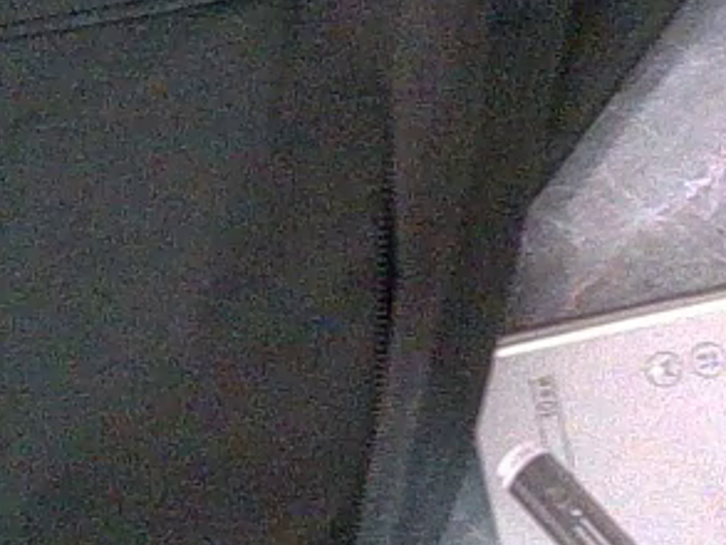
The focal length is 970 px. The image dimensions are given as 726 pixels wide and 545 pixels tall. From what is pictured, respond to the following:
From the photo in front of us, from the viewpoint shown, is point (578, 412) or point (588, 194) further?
point (588, 194)

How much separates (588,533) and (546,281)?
0.07 meters

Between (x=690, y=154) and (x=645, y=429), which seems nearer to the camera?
(x=645, y=429)

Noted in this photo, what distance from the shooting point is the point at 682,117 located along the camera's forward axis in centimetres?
26.3

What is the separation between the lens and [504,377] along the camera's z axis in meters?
0.23

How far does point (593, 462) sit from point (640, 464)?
11mm

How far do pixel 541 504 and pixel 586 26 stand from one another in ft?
0.39

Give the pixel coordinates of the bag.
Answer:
[8,298]

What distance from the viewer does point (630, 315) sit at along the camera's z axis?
228 mm

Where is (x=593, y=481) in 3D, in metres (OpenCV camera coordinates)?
(0.055, 0.050, 0.225)

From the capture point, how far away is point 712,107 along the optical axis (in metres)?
0.26

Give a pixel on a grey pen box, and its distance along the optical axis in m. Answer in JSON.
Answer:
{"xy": [724, 509], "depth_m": 0.216}

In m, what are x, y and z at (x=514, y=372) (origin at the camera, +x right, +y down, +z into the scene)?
(0.037, 0.025, 0.233)

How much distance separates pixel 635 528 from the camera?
8.69 inches

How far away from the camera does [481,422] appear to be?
0.766 feet

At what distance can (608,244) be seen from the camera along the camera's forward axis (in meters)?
0.27

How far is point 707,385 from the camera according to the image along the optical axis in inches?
8.68

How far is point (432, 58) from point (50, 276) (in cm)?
10.4
